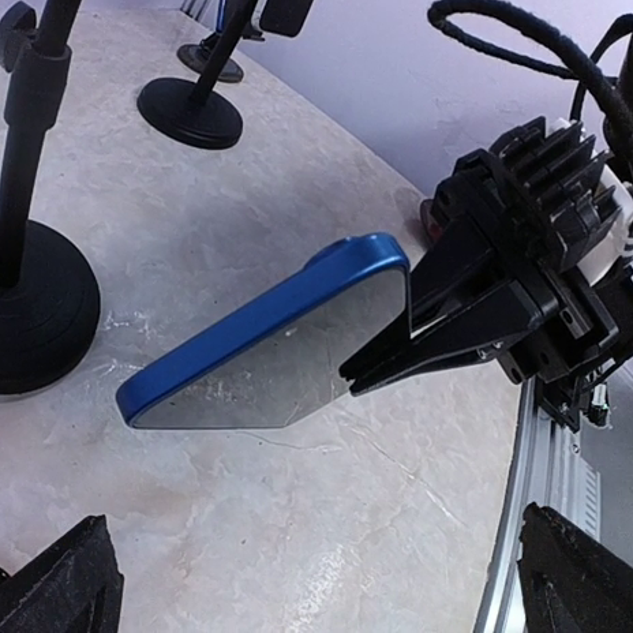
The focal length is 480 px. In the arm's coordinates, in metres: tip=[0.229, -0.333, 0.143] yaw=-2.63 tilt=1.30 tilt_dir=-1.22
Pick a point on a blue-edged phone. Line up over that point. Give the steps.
Blue-edged phone: pixel (236, 360)
Going straight down, the gripper lands at: (162, 615)
Offset right in the picture ≈ -0.029 m, after correcting for the viewing angle (in raw pixels, the point is right of the landing spot)
Offset up in the picture ≈ 0.026 m
Picture right, in the arm's axes = (cos(yaw), sin(yaw)) = (cos(-2.63), sin(-2.63)) = (-0.872, -0.490)
Picture up, in the arm's axes = (-sin(yaw), cos(yaw)) = (0.490, -0.872)
Move = offset right × picture right + offset up × picture up = -0.029 × (-0.872, -0.490) + 0.026 × (0.490, -0.872) = (0.038, -0.008) m
New position = tip + move = (0.229, -0.333) + (0.038, -0.008) = (0.267, -0.341) m
Distance to move = √(0.038² + (-0.008)²) = 0.039 m
Lined up before moving (within 0.02 m)? 0.039 ≥ 0.02, so no
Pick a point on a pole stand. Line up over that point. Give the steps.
Pole stand: pixel (3, 292)
Going straight down, the gripper lands at: (162, 615)
Offset right in the picture ≈ -0.117 m
Offset up in the picture ≈ 0.125 m
Picture right, in the arm's axes = (cos(yaw), sin(yaw)) = (cos(-2.63), sin(-2.63)) = (-0.872, -0.490)
Picture up, in the arm's axes = (-sin(yaw), cos(yaw)) = (0.490, -0.872)
Move = offset right × picture right + offset up × picture up = -0.117 × (-0.872, -0.490) + 0.125 × (0.490, -0.872) = (0.163, -0.052) m
New position = tip + move = (0.229, -0.333) + (0.163, -0.052) = (0.392, -0.385) m
Distance to move = √(0.163² + (-0.052)²) = 0.171 m
Lined up before moving (within 0.02 m)? 0.171 ≥ 0.02, so no
